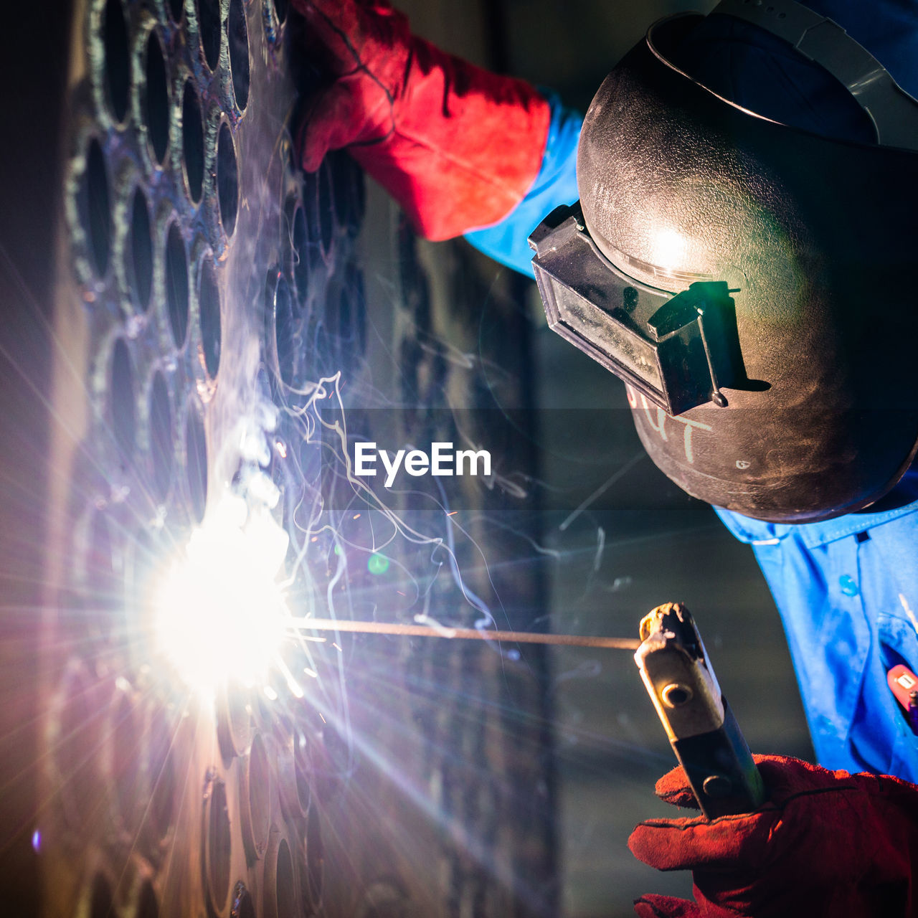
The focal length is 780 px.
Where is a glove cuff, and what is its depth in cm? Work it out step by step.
Location: (457, 144)
Edge pixels: (417, 229), (492, 74)
Apparent size = √((492 − 417)² + (229 − 74)²) = 172 px
Real size ≈ 14.4 cm
Depth = focal length × real size ÷ apparent size = 780 × 14.4 ÷ 172 = 65.3 cm
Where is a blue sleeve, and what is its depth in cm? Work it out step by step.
Location: (537, 196)
Edge pixels: (500, 262), (579, 114)
Apparent size = √((579 − 500)² + (262 − 114)²) = 168 px
Real size ≈ 14.8 cm
Depth = focal length × real size ÷ apparent size = 780 × 14.8 ÷ 168 = 68.7 cm
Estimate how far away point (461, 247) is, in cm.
73.5
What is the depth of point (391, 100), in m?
0.59
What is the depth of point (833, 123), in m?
0.43
